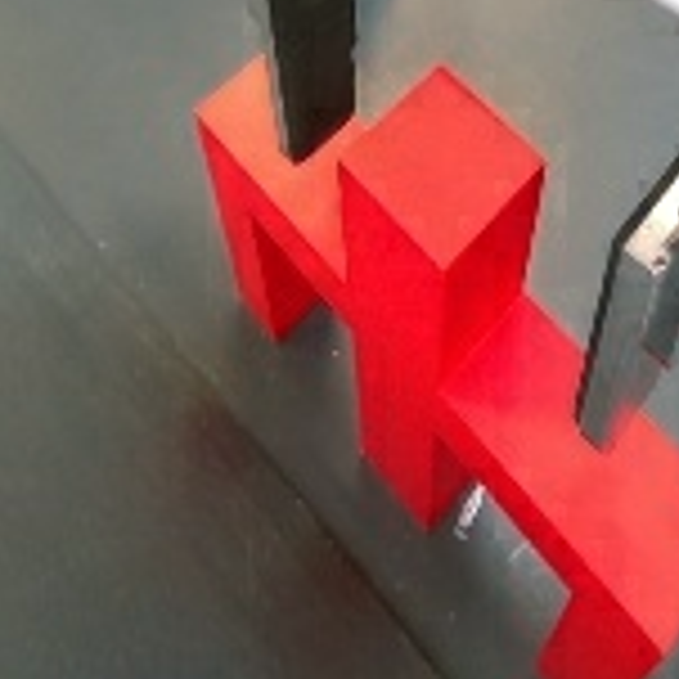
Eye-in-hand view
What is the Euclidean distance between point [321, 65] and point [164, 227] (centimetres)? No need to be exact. 13
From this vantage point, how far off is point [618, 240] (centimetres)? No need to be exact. 10
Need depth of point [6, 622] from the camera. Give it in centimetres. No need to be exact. 14
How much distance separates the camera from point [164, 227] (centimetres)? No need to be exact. 27
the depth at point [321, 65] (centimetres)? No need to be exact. 16
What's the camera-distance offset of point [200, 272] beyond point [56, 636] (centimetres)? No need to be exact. 13
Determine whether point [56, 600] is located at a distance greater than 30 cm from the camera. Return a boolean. False
